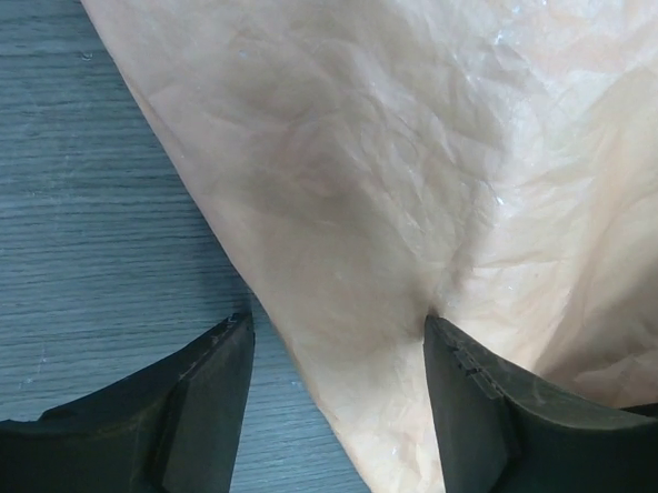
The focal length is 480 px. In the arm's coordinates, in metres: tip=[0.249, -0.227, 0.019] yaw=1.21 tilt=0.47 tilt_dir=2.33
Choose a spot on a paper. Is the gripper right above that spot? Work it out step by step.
Paper: at (519, 164)
Where the gripper would land: (334, 324)
Gap right in the image ≈ 0.050 m
Gap up in the image ≈ 0.050 m
Image right, in the arm's axes = (cos(yaw), sin(yaw)) = (cos(1.21), sin(1.21)) = (0.353, 0.936)
Image up, in the arm's axes = (-sin(yaw), cos(yaw)) = (-0.936, 0.353)
Move = gap right × image right + gap up × image up = 0.050 × (0.353, 0.936) + 0.050 × (-0.936, 0.353) = (-0.029, 0.064) m
New position = tip + move = (0.249, -0.227) + (-0.029, 0.064) = (0.220, -0.163) m
Length of the move = √((-0.029)² + 0.064²) = 0.070 m
Lined up (within 0.02 m)? 0.070 ≥ 0.02, so no
